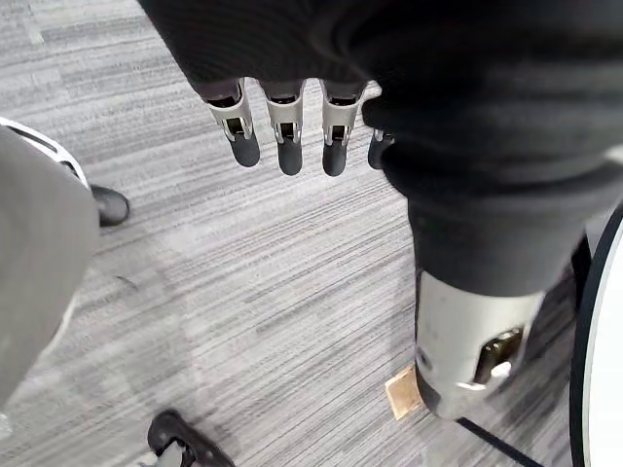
Query: Which lies at a shorter distance from the camera: the spot at pixel (540, 188) or the spot at pixel (426, 437)?
Result: the spot at pixel (540, 188)
Query: How far back from the lens is the spot at pixel (537, 408)?
Result: around 103.0 cm
Query: Pick the nearer of the spot at pixel (425, 301) and the spot at pixel (215, 237).
Result: the spot at pixel (425, 301)
Query: Guess how far the spot at pixel (98, 402) is from the lens.
Result: around 49.2 cm
Query: How far from the camera would you say the spot at pixel (141, 203) is?
Result: around 49.7 cm
